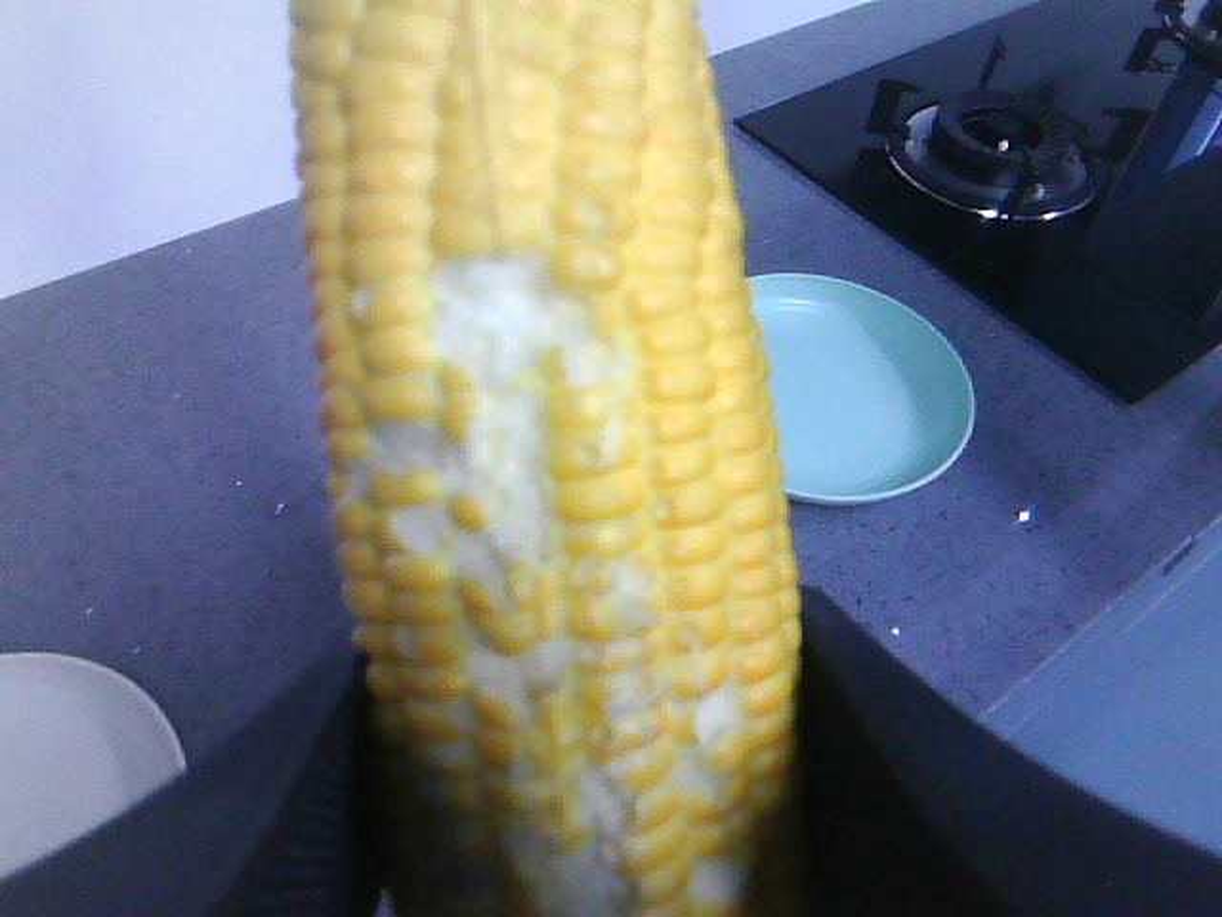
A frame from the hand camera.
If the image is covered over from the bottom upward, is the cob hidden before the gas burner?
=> yes
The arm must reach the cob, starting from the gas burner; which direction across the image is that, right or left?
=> left
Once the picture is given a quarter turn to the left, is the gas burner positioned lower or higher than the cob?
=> higher
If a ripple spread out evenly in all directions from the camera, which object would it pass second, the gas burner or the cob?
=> the gas burner
